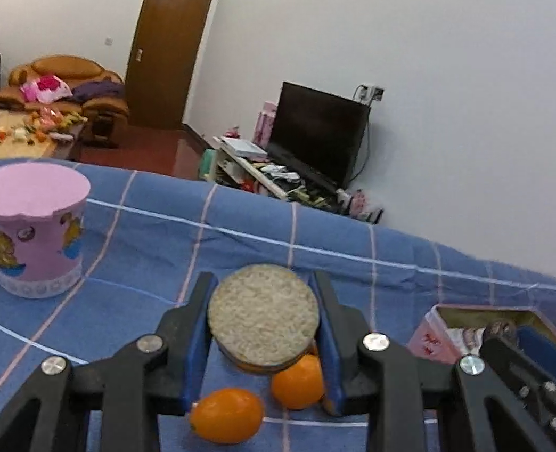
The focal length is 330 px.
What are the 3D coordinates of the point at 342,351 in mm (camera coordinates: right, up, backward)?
(17, -33, -80)

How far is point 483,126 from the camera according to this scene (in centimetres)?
111.2

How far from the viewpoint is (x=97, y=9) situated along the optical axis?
2814 mm

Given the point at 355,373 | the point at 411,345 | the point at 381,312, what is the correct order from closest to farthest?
the point at 355,373, the point at 411,345, the point at 381,312

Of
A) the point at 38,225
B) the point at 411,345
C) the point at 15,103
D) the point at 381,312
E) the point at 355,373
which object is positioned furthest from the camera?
the point at 15,103

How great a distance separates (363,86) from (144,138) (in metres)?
2.76

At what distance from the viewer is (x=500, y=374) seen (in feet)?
0.41

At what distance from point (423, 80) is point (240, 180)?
1.26 meters

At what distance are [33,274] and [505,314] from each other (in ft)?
1.55

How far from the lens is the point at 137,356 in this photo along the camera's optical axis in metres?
0.07

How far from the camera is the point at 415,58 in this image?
53.54 inches

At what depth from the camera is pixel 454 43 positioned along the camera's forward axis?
1.16 metres

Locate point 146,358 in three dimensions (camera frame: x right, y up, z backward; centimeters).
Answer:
(-3.2, -3.3, -7.1)

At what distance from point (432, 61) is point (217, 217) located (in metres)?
1.46

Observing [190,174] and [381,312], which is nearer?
[381,312]

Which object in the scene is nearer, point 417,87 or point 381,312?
point 381,312

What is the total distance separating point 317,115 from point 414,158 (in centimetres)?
62.0

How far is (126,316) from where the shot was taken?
0.23 m

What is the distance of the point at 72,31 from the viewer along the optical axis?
2.78 meters

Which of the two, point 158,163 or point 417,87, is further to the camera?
point 158,163

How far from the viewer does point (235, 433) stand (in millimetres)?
151

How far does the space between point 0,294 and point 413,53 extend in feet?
5.72

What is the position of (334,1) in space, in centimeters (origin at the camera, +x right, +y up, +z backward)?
(40.6, 149.4, -180.1)
